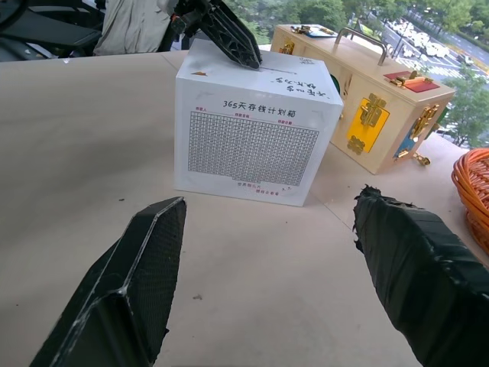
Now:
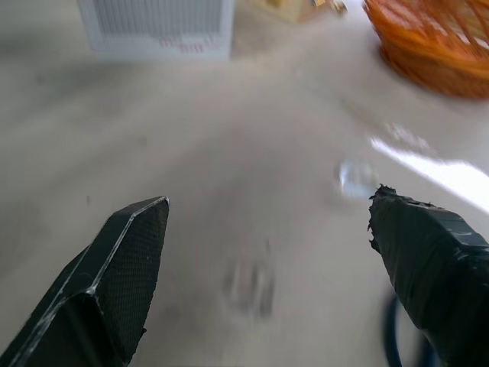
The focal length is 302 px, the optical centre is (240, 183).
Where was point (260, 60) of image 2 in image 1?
[334, 214]
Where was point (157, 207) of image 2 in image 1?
on the gripper
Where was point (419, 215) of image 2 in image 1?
on the gripper
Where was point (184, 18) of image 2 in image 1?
[267, 169]
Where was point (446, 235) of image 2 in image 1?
on the gripper
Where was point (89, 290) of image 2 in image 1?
on the gripper
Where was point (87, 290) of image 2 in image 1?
on the gripper
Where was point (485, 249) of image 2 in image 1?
on the gripper
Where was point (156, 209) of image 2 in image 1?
on the gripper
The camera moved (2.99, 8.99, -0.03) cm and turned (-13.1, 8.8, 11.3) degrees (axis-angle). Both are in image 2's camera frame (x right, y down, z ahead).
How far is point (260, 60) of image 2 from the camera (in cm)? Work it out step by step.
In image 1: (334, 214)
Lens distortion: small
With the camera's turn undone = (334, 214) rotated by (13.1, -8.8, -11.3) degrees = (283, 131)
Disparity in y = 131 − 60 = 71 px
Pixels from centre = 131 − 183 = -52 px
Depth = (focal length × move down − pixels from centre × move ahead) ÷ disparity = (302 × 8.99 − (-52) × (-0.03)) ÷ 71 = (2714.98 − 1.56) ÷ 71 = 2713.42 ÷ 71 = 38.2 cm
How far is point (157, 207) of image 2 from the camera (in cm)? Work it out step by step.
In image 1: it moves with the camera, so can't triangulate
Depth by eye ≈ 9.1 cm
